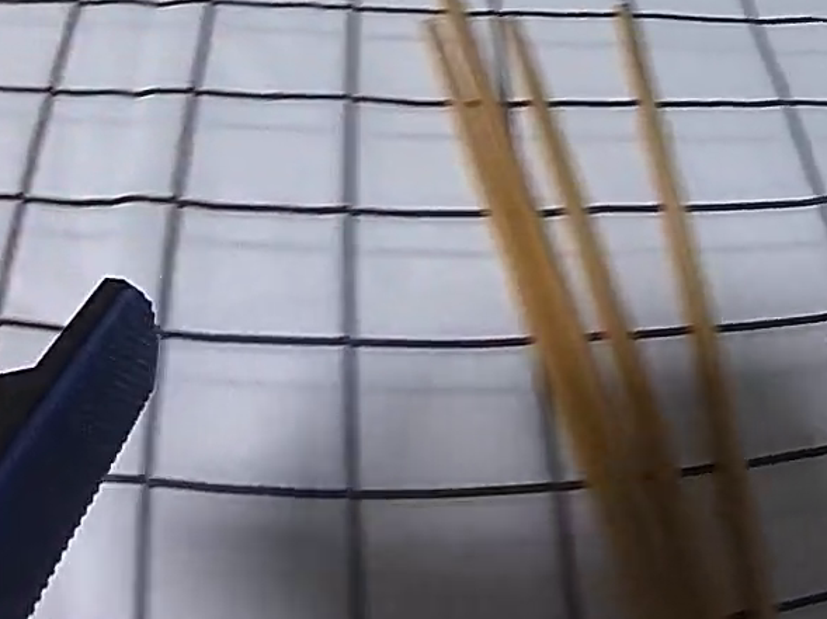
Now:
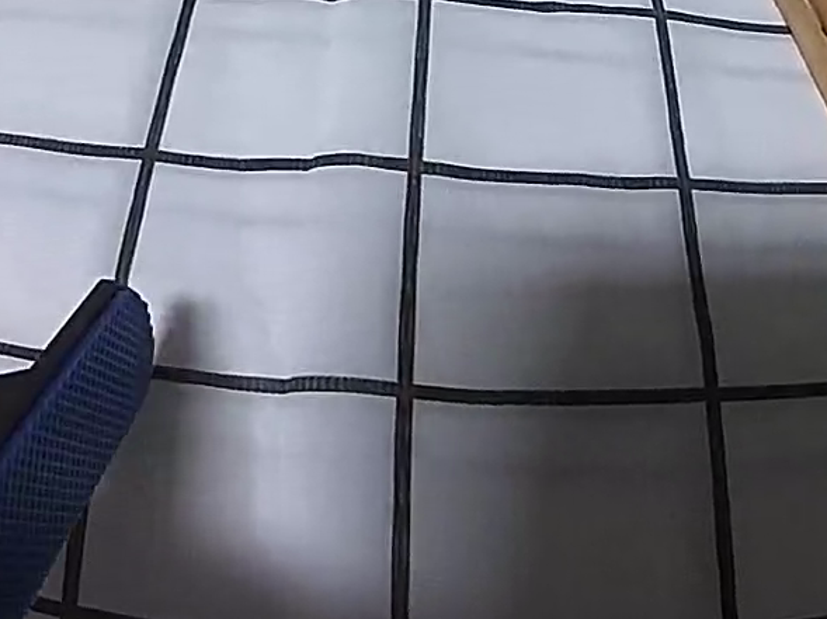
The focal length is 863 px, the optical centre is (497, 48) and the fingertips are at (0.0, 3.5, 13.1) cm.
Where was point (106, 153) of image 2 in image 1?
out of view
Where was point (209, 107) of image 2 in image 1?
[59, 168]
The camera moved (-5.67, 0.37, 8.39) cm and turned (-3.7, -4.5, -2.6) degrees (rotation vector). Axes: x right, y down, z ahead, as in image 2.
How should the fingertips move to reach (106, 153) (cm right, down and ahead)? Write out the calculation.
Match in image 1: out of view, so can't triangulate
Depth ≈ 14.0 cm
Right of the camera ≈ -6.9 cm
Down from the camera ≈ 1.9 cm
Offset = (right, down, depth) - fingertips = (-6.9, 1.9, 14.0) - (0.0, 3.5, 13.1) = (-6.9, -1.6, 0.9) cm
Between the fingers? no
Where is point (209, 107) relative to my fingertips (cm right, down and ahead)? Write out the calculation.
Match in image 1: (59, 168)
Lens distortion: too large to triangulate
Depth ≈ 14.9 cm
Right of the camera ≈ -5.2 cm
Down from the camera ≈ 1.1 cm
Offset = (right, down, depth) - fingertips = (-5.2, 1.1, 14.9) - (0.0, 3.5, 13.1) = (-5.2, -2.4, 1.8) cm
Between the fingers? no
